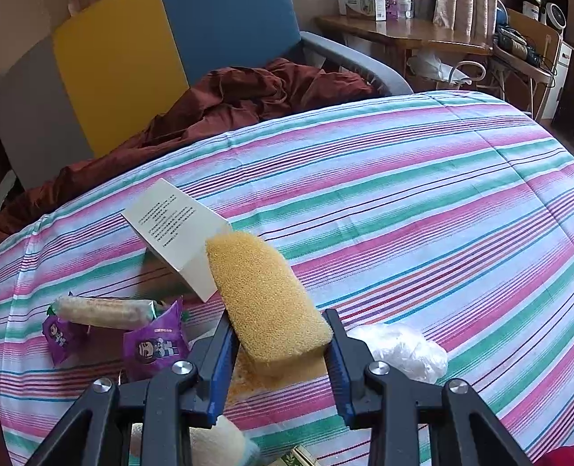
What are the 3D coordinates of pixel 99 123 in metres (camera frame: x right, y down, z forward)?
(-0.593, -0.358, 0.673)

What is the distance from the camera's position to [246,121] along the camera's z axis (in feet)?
1.500

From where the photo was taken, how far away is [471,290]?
0.597 ft

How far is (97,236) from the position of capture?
0.877 feet

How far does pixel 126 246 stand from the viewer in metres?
0.252

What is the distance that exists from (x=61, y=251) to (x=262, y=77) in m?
0.464

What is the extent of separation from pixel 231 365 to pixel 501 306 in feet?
0.693

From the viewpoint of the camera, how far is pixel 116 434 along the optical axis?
0.050 m

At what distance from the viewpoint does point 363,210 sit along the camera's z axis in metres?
0.245

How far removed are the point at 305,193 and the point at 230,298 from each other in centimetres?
17.6

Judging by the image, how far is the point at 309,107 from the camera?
497 millimetres

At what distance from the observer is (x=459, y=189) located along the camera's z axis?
24.8 cm

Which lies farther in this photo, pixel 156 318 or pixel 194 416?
pixel 156 318

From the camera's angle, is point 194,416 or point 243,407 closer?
point 194,416

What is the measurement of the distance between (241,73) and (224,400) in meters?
0.545

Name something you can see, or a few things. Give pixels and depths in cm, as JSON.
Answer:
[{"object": "white folded printed card", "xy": [179, 231], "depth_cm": 18.8}]

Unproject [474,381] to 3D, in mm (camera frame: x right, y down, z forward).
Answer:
(133, 103, 138)

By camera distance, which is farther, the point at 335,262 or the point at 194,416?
the point at 335,262
